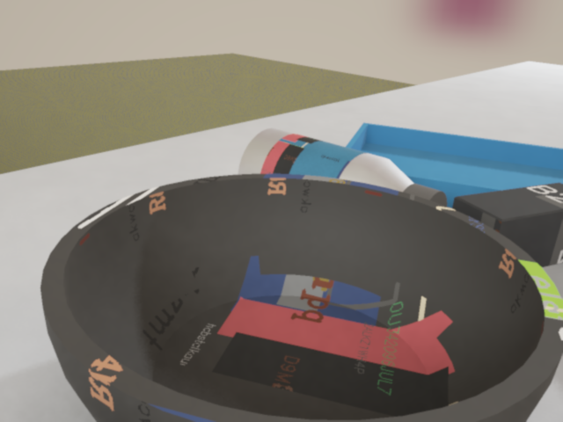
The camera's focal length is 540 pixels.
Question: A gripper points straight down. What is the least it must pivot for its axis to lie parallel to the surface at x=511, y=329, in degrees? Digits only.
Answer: 17

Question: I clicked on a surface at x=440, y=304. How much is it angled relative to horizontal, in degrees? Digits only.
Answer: 56

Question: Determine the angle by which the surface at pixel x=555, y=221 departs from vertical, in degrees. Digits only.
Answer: 0

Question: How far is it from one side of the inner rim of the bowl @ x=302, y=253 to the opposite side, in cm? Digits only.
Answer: 12.5

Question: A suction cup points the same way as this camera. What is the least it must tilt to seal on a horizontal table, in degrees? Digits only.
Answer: 67

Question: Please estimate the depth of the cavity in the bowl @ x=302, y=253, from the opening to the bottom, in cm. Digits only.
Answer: 4.0

